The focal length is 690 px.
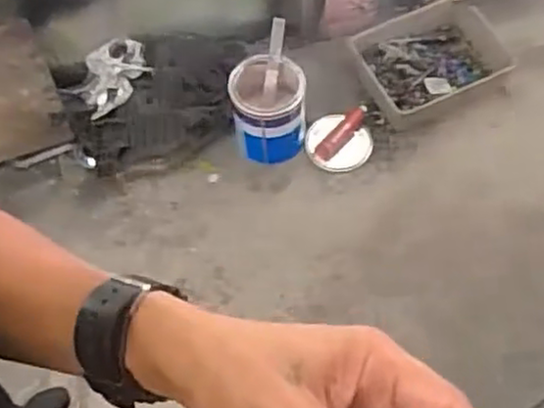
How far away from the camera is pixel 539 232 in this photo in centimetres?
165.0

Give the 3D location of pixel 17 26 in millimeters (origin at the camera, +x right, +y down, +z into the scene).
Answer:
(-662, -466, 1835)

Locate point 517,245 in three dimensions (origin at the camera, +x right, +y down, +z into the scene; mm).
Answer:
(600, 101, 1659)

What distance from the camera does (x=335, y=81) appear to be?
6.417 feet

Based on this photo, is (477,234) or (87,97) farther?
(87,97)

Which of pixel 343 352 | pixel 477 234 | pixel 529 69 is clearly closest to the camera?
pixel 343 352

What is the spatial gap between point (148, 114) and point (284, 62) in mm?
370

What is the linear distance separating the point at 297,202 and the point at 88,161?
1.804 feet

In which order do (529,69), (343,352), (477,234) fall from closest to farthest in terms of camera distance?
(343,352) → (477,234) → (529,69)

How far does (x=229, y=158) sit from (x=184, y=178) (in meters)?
0.125

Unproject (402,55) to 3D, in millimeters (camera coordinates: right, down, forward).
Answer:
(370, -423, 1906)

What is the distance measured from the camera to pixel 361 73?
1898 millimetres

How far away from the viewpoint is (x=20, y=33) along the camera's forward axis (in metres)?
1.830

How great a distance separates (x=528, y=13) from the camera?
6.708ft

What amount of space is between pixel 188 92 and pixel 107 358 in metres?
1.497

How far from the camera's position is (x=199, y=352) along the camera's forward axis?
32.0cm

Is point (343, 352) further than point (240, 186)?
No

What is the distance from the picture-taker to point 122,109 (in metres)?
1.767

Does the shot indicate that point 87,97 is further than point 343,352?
Yes

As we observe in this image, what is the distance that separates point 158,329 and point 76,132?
158.9cm

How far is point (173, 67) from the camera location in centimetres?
178.7

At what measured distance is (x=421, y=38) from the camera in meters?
1.999

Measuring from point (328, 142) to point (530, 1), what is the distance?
872 mm
